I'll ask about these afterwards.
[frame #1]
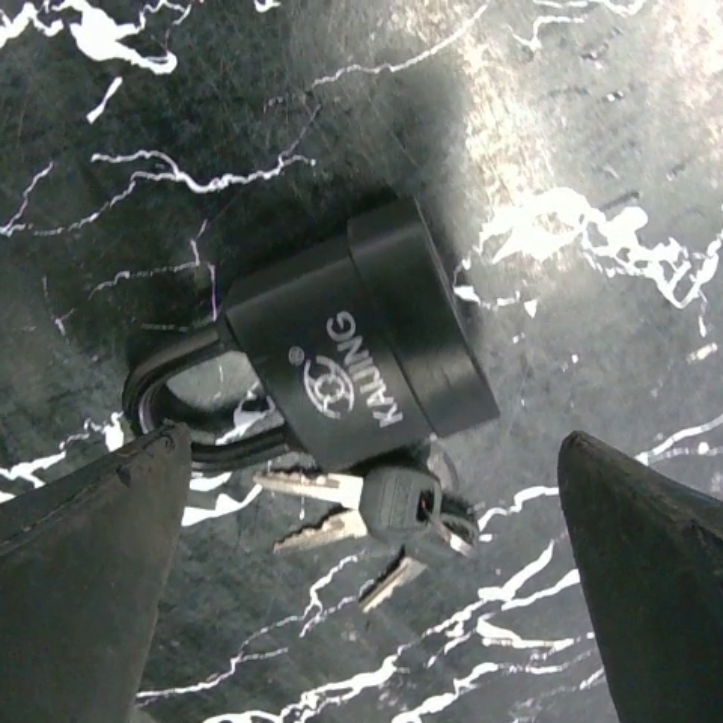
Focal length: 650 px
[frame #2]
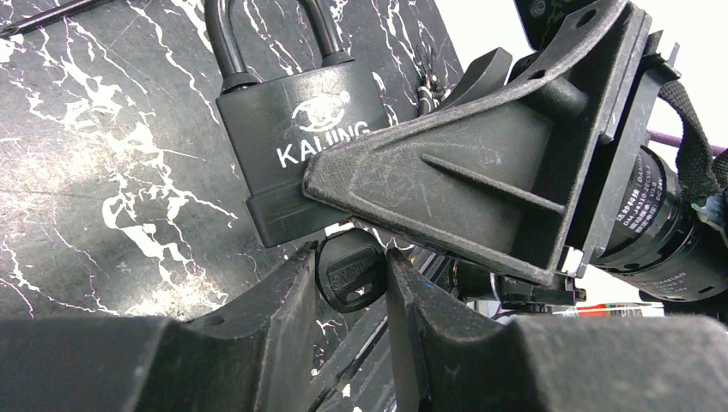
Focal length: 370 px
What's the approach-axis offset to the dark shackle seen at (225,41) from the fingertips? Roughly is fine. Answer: Looks like 3 cm.
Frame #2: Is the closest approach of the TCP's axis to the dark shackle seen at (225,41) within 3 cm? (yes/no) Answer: no
